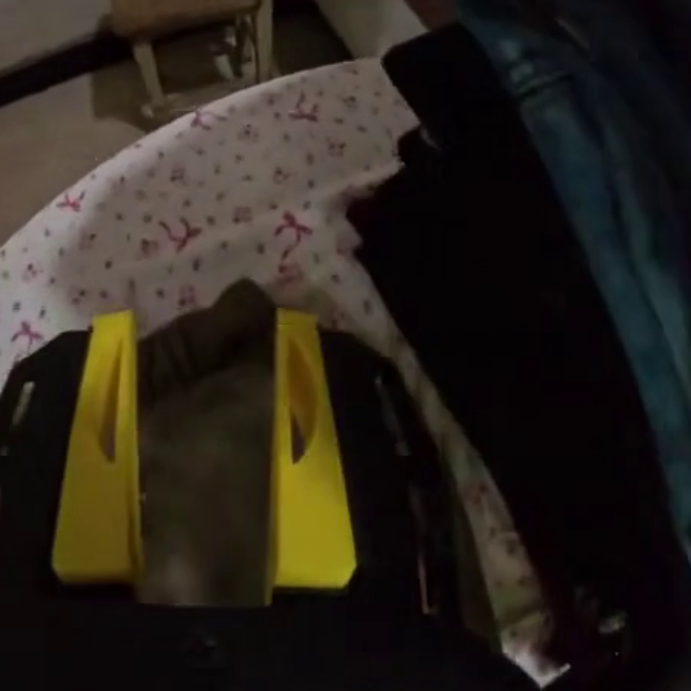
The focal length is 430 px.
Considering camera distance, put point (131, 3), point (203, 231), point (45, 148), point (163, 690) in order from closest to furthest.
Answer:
point (163, 690) < point (203, 231) < point (131, 3) < point (45, 148)

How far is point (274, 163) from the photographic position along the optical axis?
282mm

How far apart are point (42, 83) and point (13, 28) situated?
23.5 centimetres

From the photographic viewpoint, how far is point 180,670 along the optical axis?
4.2 centimetres

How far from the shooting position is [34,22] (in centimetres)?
86.1

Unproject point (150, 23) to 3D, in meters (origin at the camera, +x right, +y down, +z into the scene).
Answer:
(-0.366, -0.695, 0.694)

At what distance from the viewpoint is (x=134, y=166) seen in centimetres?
26.5

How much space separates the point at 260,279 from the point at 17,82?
1.520 m

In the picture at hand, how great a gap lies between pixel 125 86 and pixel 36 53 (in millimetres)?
367

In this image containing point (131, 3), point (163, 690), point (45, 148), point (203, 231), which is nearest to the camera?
point (163, 690)

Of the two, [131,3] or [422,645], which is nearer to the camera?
[422,645]

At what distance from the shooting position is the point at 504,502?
253mm

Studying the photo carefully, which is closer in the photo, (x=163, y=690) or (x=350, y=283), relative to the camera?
(x=163, y=690)

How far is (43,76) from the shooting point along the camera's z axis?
1.024 meters

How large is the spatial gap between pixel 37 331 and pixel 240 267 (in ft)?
0.467

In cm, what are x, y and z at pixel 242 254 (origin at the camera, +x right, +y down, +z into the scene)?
(-6.3, -5.7, 26.1)

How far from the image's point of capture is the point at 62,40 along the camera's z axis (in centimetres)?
96.8

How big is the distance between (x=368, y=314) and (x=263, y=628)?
0.223 m

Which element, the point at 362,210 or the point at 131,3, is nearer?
the point at 362,210

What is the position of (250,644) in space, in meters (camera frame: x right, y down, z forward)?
(-0.009, 0.038, 0.047)

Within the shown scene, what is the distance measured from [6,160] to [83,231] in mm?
1242

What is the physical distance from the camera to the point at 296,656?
0.157 feet

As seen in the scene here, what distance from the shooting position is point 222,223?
0.265 meters
